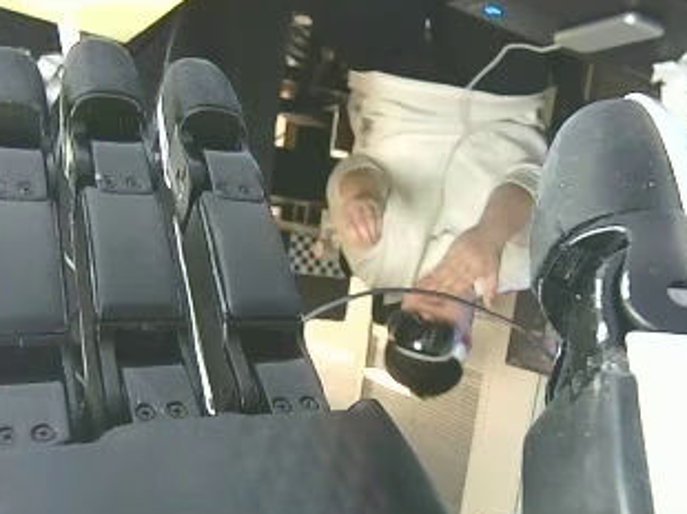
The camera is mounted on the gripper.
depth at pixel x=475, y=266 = 133 cm
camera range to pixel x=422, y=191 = 141 cm
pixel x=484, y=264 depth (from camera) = 132 cm
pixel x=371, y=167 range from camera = 138 cm
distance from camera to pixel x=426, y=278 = 144 cm
